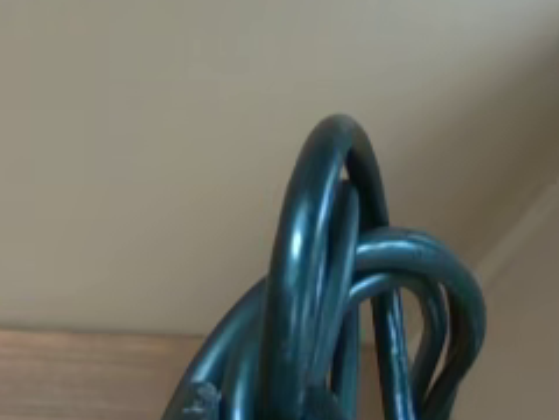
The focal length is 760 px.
In terms of distance to the camera, which is greater: pixel (x=201, y=388) or pixel (x=166, y=120)? Reply in plain English.
Ranking pixel (x=201, y=388) and pixel (x=166, y=120) by depth, the farther comes out as pixel (x=166, y=120).
How far is pixel (x=425, y=94) from me, looking through this camera in mm? Reply in plain English.
The camera sees pixel (x=425, y=94) at a depth of 794 mm.
need distance pixel (x=201, y=388) to pixel (x=68, y=26)
(in mm) Reply in plain English.
The direct distance between pixel (x=201, y=388) and pixel (x=68, y=26) works out to 520 mm.
Let me know the depth of pixel (x=215, y=304). (in mm) Reply in plain English.
Pixel (x=215, y=304) lies at roughly 879 mm from the camera.
Could you estimate how far pixel (x=413, y=106) is from the camera in mm? Reply in plain English.
The depth of pixel (x=413, y=106) is 797 mm.
What depth would a depth sensor at the camera report for pixel (x=68, y=26) in mm? Reply in plain English.
Seen from the camera, pixel (x=68, y=26) lies at a depth of 562 mm.
Compute the depth of pixel (x=299, y=61) in camera coordinates. (in mm) Reply in plain English.
Relative to the camera, pixel (x=299, y=61) sits at a depth of 687 mm.
